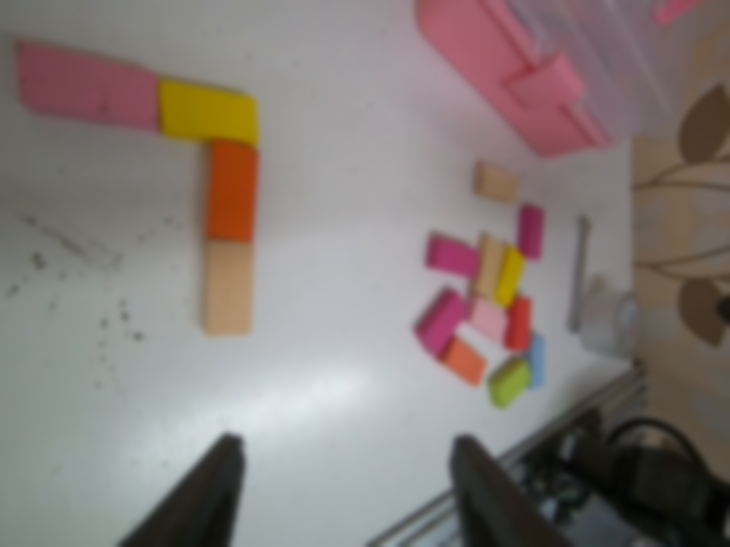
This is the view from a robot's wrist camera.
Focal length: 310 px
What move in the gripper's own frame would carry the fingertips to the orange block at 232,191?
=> left by 3.0 inches / up by 1.7 inches / forward by 5.6 inches
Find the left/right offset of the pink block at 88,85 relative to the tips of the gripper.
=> left by 5.5 inches
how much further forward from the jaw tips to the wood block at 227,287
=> about 4.5 inches
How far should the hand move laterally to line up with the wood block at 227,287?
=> left by 3.1 inches
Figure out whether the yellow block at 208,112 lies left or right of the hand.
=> left
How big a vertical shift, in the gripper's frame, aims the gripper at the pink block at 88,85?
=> up by 3.9 inches
